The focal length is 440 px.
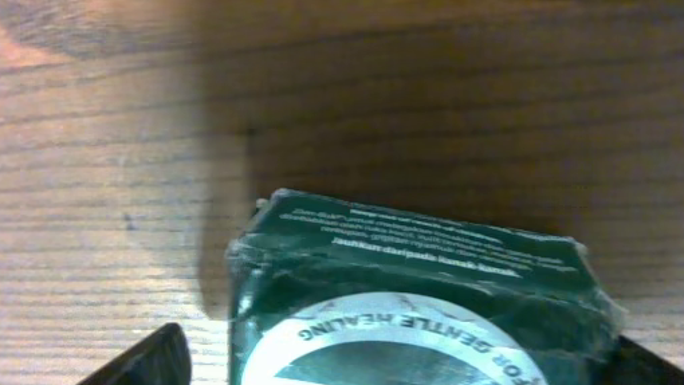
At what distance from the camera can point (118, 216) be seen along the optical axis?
103 millimetres

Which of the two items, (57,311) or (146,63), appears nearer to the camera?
(146,63)

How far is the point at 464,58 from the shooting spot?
78 mm

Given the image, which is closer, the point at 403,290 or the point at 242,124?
the point at 403,290

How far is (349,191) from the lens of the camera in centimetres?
9.1

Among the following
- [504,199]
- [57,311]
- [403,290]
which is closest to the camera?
[403,290]

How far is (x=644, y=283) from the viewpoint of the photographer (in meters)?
0.09

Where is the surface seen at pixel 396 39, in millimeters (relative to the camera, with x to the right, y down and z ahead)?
(10, -28, 79)

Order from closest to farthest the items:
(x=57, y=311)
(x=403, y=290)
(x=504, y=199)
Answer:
(x=403, y=290), (x=504, y=199), (x=57, y=311)

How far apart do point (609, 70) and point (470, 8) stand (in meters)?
0.03

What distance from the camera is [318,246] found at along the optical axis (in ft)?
0.22

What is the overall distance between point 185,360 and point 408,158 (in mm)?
65

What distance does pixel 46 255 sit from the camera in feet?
0.36

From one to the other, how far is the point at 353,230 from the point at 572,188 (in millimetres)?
44

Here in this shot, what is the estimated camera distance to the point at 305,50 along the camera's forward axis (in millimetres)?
82

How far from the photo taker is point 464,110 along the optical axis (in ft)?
0.27

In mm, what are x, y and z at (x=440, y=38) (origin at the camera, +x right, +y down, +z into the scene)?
(18, -28, 78)

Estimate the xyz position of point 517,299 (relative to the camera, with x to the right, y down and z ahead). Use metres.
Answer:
(0.026, 0.016, 0.062)

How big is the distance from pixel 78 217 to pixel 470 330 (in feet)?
0.30

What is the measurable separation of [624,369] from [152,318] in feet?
0.34

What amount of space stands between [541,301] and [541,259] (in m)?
0.01

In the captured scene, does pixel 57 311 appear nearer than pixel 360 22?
No

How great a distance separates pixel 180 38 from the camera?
3.37 inches
